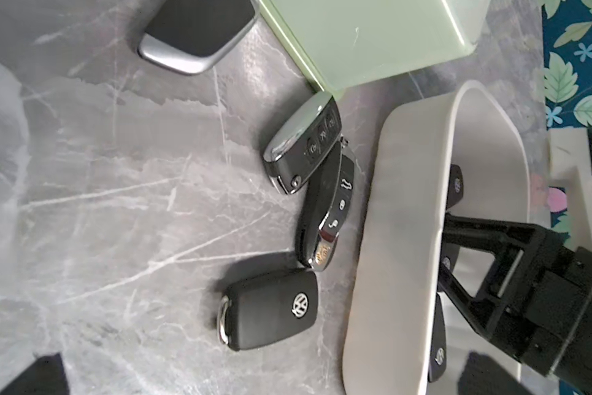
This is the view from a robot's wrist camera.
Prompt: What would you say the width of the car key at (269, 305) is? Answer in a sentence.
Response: I'd estimate 35 millimetres.

